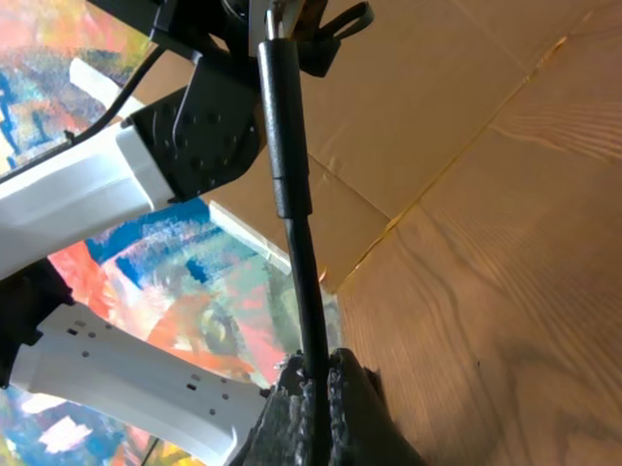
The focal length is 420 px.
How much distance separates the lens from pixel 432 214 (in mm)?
757

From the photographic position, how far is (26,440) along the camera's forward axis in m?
1.066

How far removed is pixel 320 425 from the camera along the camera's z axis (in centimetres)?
6.6

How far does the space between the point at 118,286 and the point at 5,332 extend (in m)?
0.694

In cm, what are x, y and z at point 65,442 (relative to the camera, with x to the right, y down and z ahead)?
(-63.2, 53.8, 107.2)

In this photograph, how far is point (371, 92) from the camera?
2.556ft

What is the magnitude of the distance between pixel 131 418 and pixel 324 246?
61.4 cm

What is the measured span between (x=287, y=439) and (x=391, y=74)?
0.789 metres

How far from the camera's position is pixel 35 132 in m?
0.833

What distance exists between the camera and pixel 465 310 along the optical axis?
50.4 centimetres

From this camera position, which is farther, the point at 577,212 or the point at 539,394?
the point at 577,212

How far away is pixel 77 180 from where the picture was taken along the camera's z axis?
246mm

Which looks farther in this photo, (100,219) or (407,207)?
(407,207)

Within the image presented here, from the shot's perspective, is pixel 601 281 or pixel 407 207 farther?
pixel 407 207

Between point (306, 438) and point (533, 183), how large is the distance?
580mm

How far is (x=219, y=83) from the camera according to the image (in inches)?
8.26

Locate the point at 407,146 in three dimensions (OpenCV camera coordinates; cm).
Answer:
(18.7, -16.7, 81.5)
